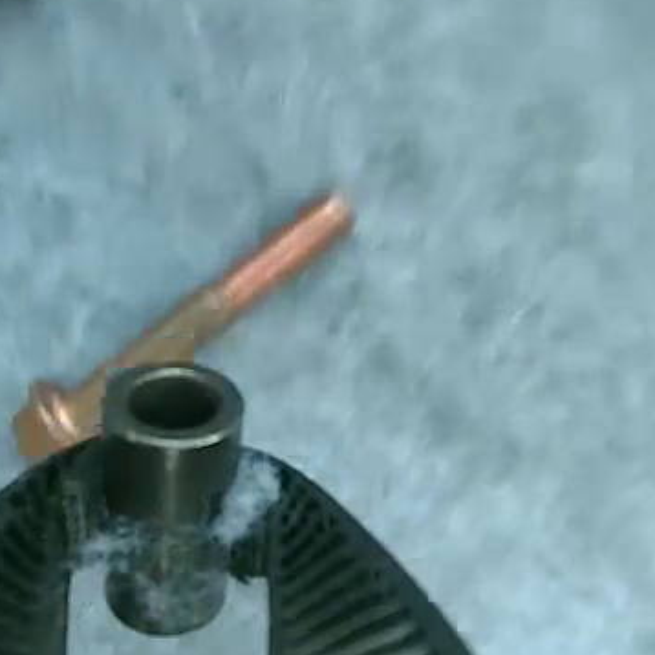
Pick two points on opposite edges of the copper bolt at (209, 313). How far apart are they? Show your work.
Actual span ≈ 7.5 cm
Edge pixels: (17, 439), (352, 220)
Span in pixels = √((352 - 17)² + (439 - 220)²) = 400 px
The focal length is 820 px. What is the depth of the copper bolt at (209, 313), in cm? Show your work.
Depth = focal length × actual span / span in pixels = 820 × 7.5 / 400 = 15.4 cm
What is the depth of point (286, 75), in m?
0.149
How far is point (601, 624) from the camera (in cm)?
16.5
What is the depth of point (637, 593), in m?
0.163
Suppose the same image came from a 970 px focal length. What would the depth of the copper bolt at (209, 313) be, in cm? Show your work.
Depth = focal length × actual span / span in pixels = 970 × 7.5 / 400 = 18.2 cm
